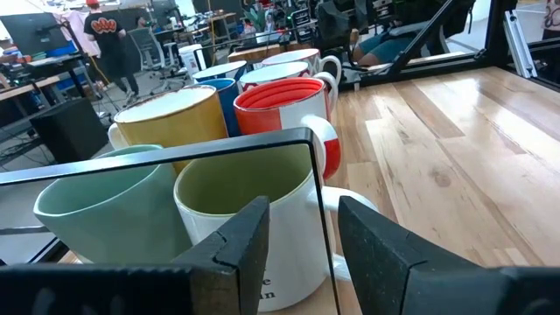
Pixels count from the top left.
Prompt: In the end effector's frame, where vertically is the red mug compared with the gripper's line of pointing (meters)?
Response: 0.020 m up

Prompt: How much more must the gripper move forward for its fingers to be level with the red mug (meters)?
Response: 0.128 m

